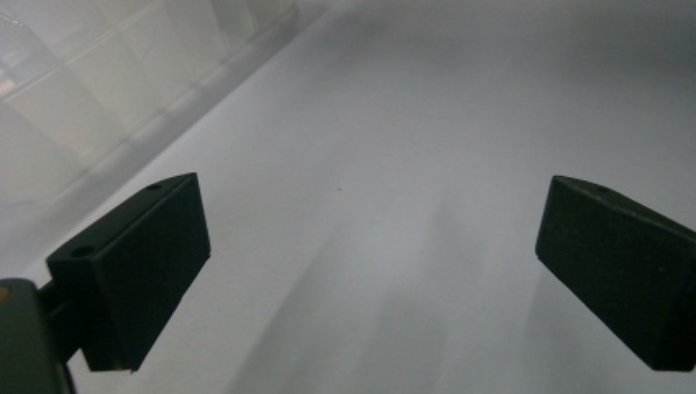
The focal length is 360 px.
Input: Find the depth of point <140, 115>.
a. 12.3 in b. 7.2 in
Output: b
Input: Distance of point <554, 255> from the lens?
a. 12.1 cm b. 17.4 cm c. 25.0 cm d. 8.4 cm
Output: d
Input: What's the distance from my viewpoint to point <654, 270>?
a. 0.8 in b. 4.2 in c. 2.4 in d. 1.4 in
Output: c
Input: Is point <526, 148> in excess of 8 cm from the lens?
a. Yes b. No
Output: a
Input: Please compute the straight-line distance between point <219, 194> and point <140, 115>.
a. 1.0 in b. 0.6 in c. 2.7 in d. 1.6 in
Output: c
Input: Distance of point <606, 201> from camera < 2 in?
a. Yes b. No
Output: b
